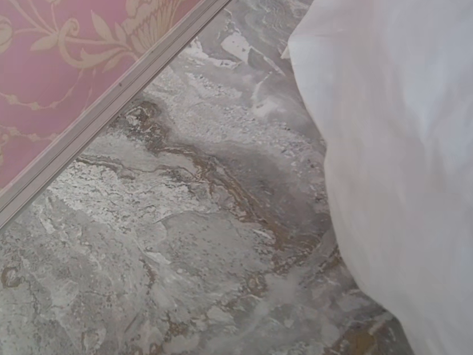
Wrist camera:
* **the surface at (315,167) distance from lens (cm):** 25.8
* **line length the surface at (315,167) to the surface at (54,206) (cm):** 16.2
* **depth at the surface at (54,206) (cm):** 22.7
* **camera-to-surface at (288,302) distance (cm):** 20.7
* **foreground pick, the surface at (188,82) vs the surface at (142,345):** surface at (142,345)
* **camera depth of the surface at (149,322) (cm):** 19.2
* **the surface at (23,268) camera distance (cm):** 20.0
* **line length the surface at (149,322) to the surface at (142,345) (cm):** 1.1
